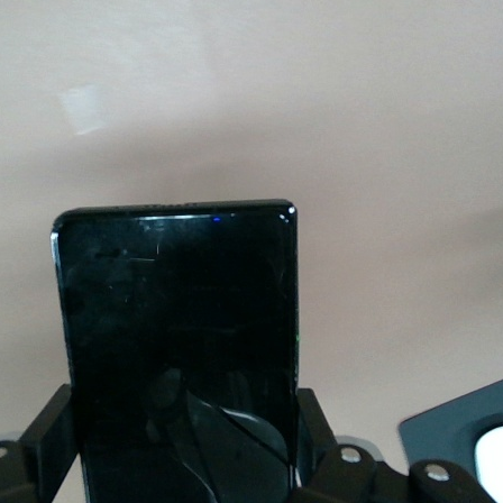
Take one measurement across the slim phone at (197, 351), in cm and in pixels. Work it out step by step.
Actual span ≈ 7.2 cm
Opposite edges: (67, 351), (296, 351)
Span in the image = 296 - 67 = 229 px
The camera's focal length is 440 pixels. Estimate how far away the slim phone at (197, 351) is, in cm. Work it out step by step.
Depth = focal length × actual span / span in the image = 440 × 7.2 / 229 = 13.8 cm
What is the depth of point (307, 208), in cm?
34.8
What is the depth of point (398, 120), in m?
0.334
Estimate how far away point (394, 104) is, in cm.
32.9
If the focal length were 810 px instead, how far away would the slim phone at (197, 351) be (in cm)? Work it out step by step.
Depth = focal length × actual span / span in the image = 810 × 7.2 / 229 = 25.5 cm
